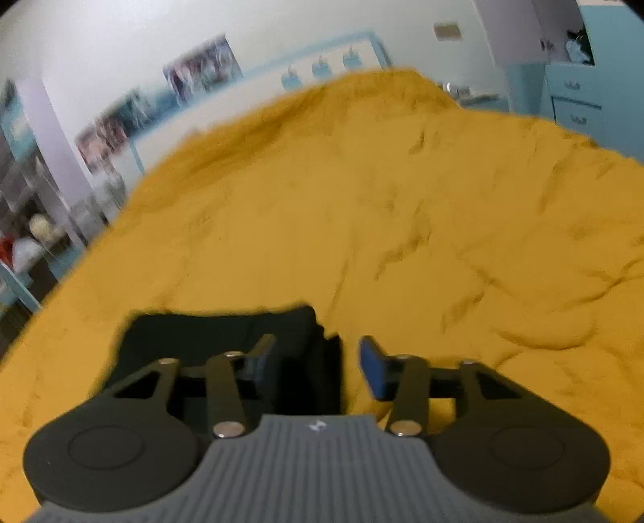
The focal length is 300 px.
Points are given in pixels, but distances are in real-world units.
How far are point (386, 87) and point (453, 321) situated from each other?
127.8 centimetres

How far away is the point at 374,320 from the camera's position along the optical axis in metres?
0.232

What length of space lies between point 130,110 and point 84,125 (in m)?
0.429

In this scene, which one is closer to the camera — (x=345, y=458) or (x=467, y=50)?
(x=345, y=458)

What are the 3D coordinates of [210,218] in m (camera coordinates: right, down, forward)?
(-0.265, -0.130, 0.701)

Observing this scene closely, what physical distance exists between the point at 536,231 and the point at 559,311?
0.102 meters

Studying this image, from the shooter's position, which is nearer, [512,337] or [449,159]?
[512,337]

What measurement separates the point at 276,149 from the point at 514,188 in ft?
3.333

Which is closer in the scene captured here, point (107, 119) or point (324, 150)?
point (324, 150)

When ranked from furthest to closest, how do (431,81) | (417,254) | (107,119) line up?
(107,119), (431,81), (417,254)

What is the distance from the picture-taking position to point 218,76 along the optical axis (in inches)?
55.30

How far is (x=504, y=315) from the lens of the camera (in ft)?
0.598

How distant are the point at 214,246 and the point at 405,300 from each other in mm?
391

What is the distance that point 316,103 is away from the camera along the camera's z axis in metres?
1.249

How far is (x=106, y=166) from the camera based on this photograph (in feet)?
5.354

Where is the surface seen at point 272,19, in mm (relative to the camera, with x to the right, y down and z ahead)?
(-259, -1399, 1231)

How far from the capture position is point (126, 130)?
151.8 cm

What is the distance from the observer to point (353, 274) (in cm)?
29.5

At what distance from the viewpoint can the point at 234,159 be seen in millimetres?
1226

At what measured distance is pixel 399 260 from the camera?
28.2cm

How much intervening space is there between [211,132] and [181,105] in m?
0.444

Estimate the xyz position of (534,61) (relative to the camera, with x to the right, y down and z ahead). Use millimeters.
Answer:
(1123, -1098, 981)

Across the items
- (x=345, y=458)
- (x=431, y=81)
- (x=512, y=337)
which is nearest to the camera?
(x=345, y=458)
